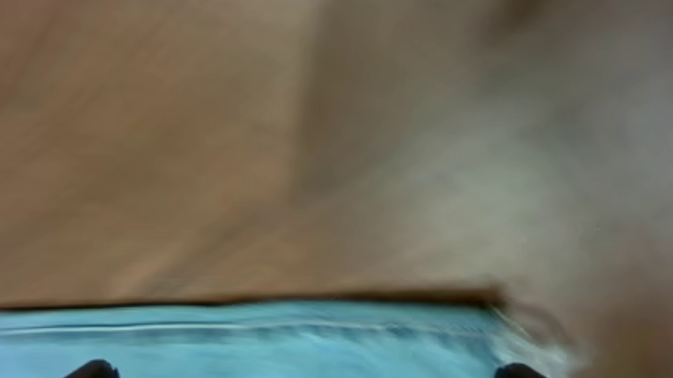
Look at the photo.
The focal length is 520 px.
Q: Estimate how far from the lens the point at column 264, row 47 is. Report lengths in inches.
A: 5.5 inches or so.
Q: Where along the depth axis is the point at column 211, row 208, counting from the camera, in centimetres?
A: It's about 17.9 centimetres away.
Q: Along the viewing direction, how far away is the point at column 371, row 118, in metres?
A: That's 0.146 metres.
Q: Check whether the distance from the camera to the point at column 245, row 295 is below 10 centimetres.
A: No.
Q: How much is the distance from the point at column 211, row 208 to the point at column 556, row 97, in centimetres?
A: Somewhere around 11.2 centimetres.
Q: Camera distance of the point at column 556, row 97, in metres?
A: About 0.132 metres.
